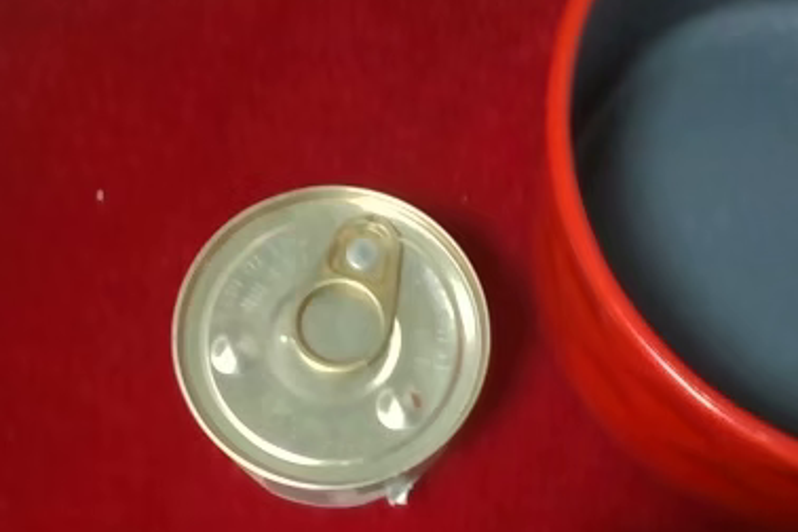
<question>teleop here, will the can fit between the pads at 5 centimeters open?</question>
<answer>No.</answer>
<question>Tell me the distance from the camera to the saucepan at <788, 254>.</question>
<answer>30.2 centimeters.</answer>
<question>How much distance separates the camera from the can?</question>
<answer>27.1 centimeters.</answer>
